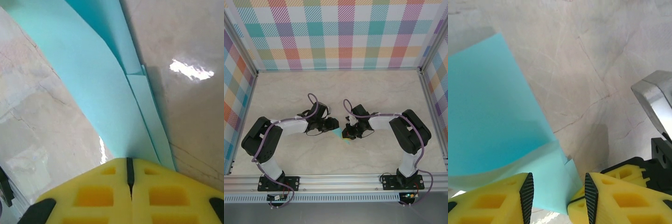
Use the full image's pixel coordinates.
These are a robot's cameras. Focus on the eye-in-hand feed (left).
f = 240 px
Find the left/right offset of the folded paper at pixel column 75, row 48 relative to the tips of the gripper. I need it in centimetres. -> left 2.0 cm
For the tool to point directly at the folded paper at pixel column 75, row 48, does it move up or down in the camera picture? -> up
